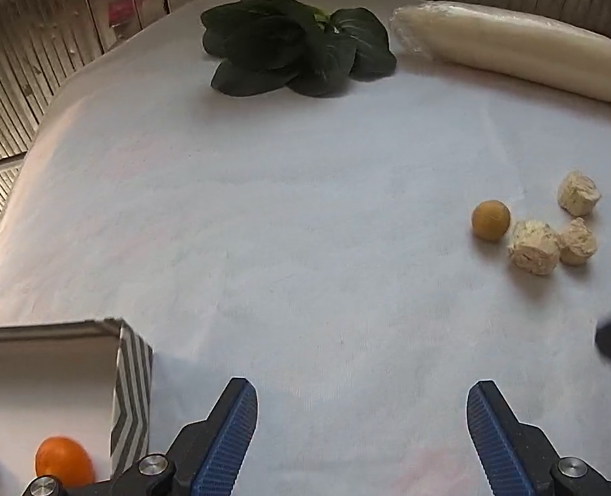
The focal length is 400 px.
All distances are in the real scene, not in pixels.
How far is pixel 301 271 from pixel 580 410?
6.61 inches

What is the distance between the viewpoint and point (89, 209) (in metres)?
0.26

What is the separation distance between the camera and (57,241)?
0.25 meters

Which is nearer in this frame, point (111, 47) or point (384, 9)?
point (384, 9)

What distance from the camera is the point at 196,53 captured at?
386mm

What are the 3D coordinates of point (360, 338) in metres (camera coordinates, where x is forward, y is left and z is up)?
(0.193, -0.027, -0.044)

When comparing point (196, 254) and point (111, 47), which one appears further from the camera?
point (111, 47)

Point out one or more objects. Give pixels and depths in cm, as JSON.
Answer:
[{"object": "long white radish", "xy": [529, 49], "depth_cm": 29.2}, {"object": "striped box", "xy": [134, 382], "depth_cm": 16.9}]

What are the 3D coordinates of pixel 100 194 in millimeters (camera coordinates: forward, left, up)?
(270, 153, 42)

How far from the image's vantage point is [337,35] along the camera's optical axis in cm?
31.2

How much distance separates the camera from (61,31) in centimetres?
48.1

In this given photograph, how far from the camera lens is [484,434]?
0.297ft

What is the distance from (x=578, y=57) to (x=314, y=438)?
1.255ft

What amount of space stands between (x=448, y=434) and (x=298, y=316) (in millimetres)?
94

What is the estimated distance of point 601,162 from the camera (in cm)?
26.1

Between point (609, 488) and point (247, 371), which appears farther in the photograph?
point (247, 371)

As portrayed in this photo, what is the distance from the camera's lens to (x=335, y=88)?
0.32 m

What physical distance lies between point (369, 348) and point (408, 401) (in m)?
0.03
